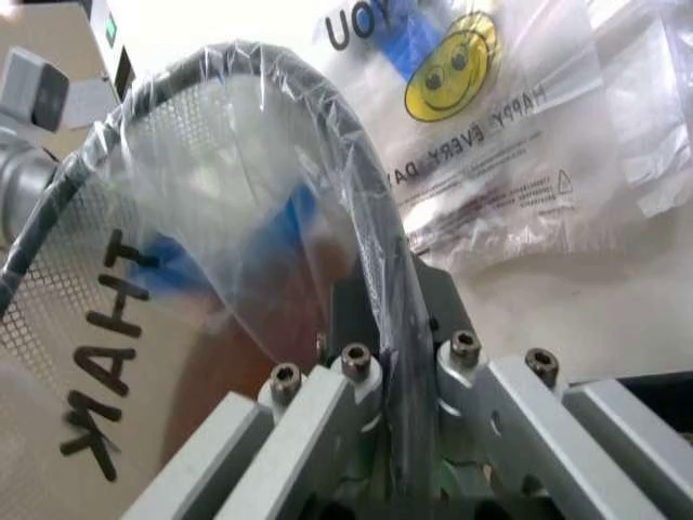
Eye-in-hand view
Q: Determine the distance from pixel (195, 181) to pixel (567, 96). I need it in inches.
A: 11.1
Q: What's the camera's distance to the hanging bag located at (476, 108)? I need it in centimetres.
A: 36.7
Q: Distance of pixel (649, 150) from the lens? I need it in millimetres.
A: 236
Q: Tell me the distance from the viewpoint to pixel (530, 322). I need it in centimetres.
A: 41.7
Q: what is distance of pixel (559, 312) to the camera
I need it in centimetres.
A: 40.2
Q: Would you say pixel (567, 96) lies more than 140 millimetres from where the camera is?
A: yes
